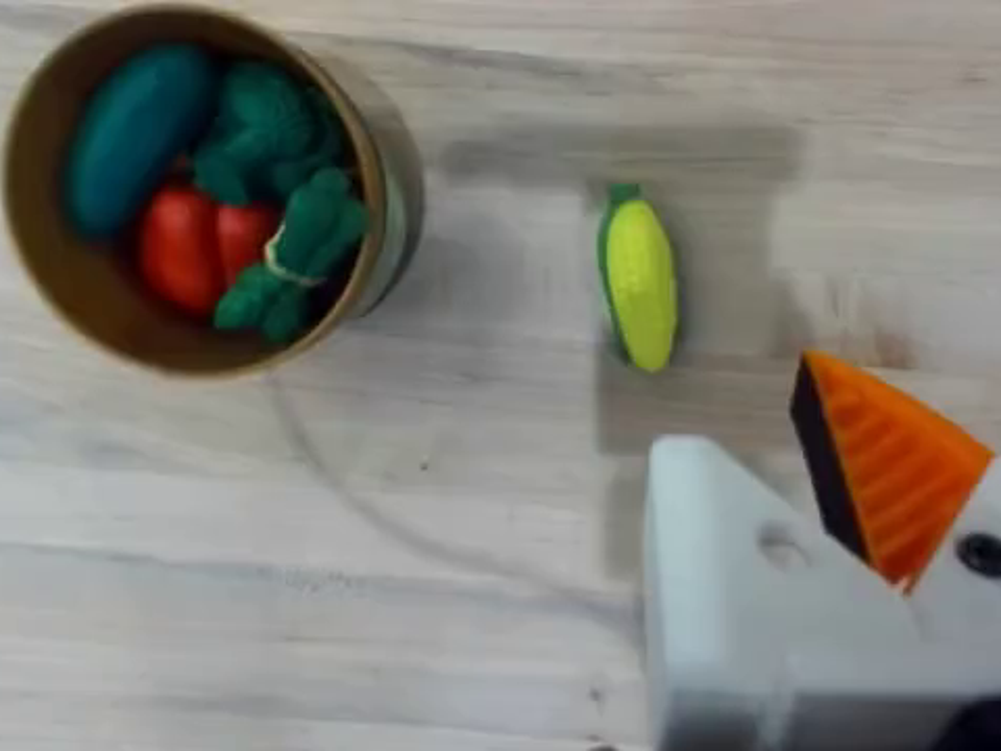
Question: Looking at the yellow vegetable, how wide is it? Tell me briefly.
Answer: roughly 0.036 m

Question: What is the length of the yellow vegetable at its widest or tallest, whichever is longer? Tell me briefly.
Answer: It comes to about 0.090 m.

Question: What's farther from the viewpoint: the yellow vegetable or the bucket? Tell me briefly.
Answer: The yellow vegetable is more distant.

